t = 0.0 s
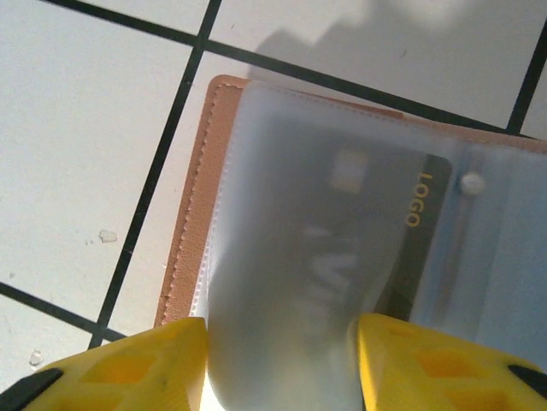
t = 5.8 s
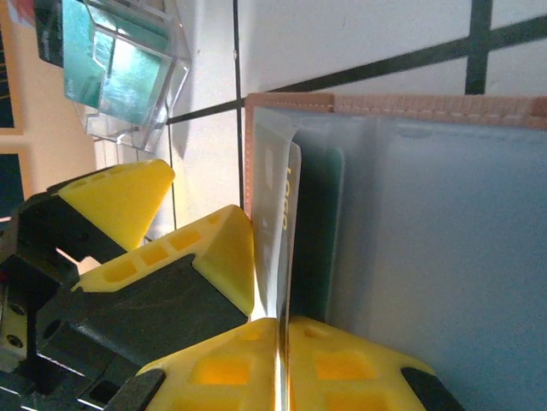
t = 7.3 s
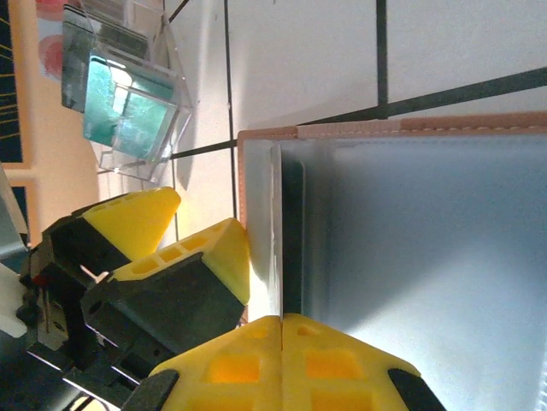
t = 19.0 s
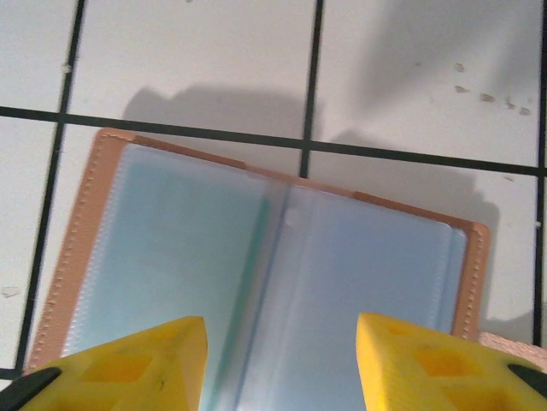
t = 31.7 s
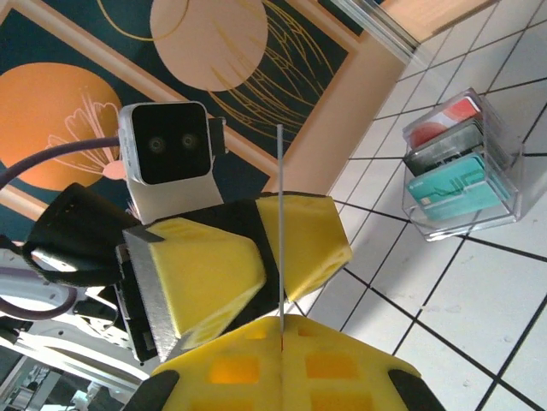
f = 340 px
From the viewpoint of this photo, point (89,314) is 11.1 in away.
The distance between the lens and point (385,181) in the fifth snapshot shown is 21.6 in.
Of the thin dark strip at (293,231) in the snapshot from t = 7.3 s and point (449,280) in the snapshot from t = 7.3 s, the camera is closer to point (449,280) in the snapshot from t = 7.3 s.
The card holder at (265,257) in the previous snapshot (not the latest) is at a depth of 4.9 in.
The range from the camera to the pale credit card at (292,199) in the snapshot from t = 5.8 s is 3.4 in.
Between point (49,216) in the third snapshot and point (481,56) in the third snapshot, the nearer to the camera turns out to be point (481,56) in the third snapshot.
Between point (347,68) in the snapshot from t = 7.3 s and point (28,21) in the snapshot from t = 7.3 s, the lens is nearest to point (347,68) in the snapshot from t = 7.3 s.
